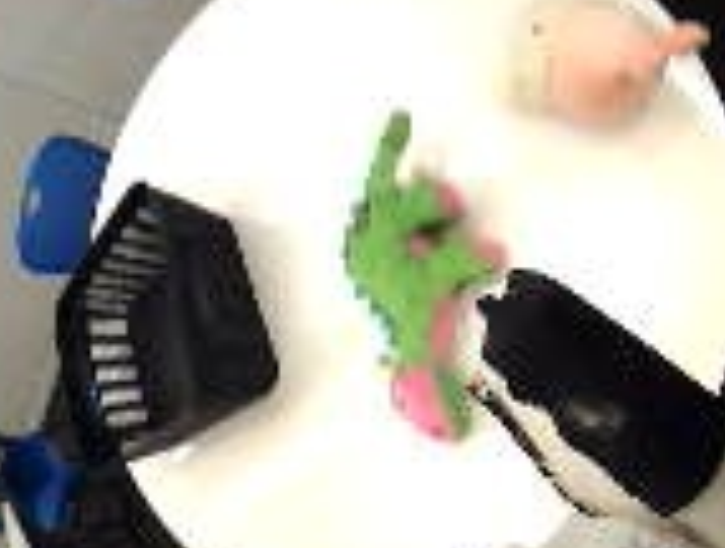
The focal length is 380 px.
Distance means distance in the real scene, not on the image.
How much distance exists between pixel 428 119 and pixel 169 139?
0.509 m

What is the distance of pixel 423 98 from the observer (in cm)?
40.6

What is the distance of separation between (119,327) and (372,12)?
26.74 inches

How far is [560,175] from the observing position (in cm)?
32.1

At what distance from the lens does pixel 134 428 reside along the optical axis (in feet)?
1.888

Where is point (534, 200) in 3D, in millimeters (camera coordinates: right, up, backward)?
(156, 71, -331)

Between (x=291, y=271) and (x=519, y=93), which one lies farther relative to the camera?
(x=291, y=271)

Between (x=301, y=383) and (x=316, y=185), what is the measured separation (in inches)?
9.33

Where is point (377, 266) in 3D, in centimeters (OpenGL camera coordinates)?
(1.3, 0.7, -32.9)

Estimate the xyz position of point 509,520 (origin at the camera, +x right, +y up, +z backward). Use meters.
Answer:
(0.135, -0.229, -0.295)

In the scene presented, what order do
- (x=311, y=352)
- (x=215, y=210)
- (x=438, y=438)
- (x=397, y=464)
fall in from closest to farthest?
1. (x=438, y=438)
2. (x=397, y=464)
3. (x=311, y=352)
4. (x=215, y=210)

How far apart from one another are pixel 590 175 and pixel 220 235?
43.0cm

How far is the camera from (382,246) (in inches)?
12.91

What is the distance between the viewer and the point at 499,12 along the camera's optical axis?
37.4 cm

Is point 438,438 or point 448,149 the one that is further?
point 448,149

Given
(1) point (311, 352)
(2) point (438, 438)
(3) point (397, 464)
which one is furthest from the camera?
(1) point (311, 352)

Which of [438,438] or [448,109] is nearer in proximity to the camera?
[438,438]

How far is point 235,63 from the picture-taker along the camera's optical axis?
59.8 cm

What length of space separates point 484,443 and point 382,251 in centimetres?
20.1

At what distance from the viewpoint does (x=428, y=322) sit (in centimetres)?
30.9

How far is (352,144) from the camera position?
0.446m

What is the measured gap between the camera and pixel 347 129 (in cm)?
45.3

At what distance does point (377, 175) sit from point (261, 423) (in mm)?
336
